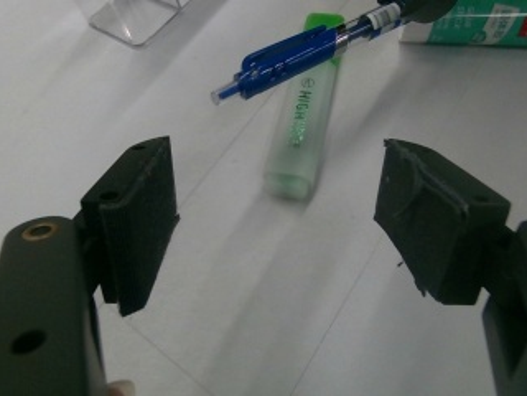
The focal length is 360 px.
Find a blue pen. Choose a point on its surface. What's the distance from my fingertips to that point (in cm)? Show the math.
Where the fingertips would meet: pixel (269, 182), depth ≈ 10.8 cm
Blue pen: pixel (293, 55), depth ≈ 14.2 cm
Forward = object depth - fingertip depth = 14.2 - 10.8 = 3.4 cm
Right of the fingertips ≈ 1.1 cm
Down from the fingertips ≈ -5.2 cm
Distance = sqrt(forward^2 + right^2 + down^2) = sqrt(3.4^2 + 1.1^2 + (-5.2)^2) = 6.3 cm
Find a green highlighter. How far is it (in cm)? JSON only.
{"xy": [293, 160], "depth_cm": 17.1}
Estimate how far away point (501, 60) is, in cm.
19.9
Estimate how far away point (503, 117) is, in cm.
18.3
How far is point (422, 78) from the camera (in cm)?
20.0
